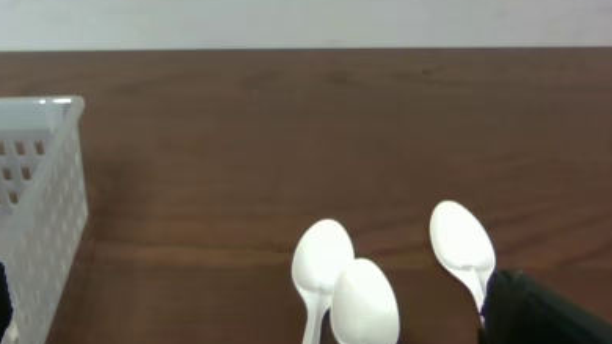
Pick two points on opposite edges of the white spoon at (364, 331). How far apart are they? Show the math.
True span ≈ 3.6 cm
Endpoints: (333, 331), (399, 331)
Span in pixels = 399 - 333 = 66 px
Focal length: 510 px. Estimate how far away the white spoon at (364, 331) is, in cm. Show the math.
Distance = focal length · true span / span in pixels = 510 · 3.6 / 66 = 27.8 cm
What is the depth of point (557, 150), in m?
0.429
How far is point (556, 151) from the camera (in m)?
0.427
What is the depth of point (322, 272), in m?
0.306
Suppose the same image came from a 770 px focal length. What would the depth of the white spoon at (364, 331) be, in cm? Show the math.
Distance = focal length · true span / span in pixels = 770 · 3.6 / 66 = 42.0 cm
